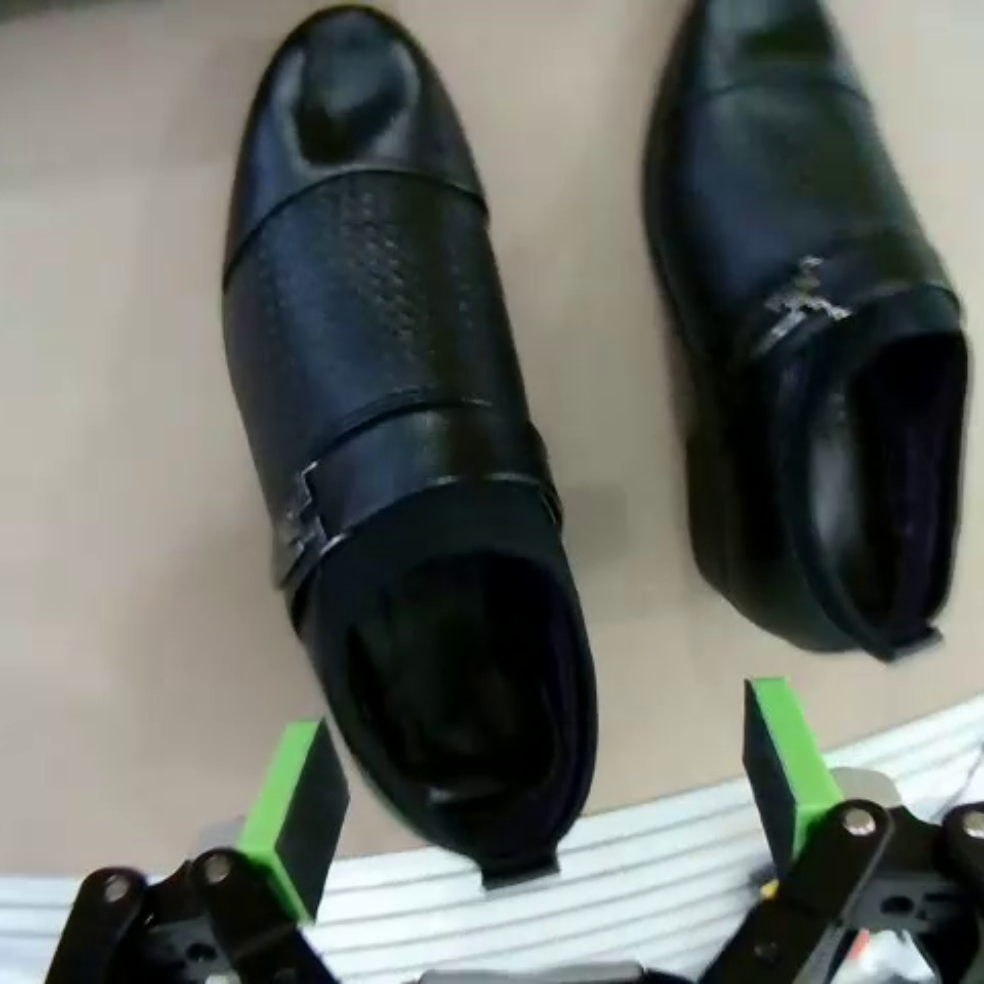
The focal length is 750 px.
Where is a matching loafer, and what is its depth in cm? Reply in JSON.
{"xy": [794, 247], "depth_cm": 21.8}
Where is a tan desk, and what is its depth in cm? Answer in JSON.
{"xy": [54, 515], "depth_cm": 22.7}
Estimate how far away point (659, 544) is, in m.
0.295
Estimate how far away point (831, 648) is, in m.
0.242
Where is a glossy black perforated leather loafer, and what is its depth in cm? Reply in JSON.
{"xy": [382, 351], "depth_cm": 18.7}
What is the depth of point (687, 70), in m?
0.240
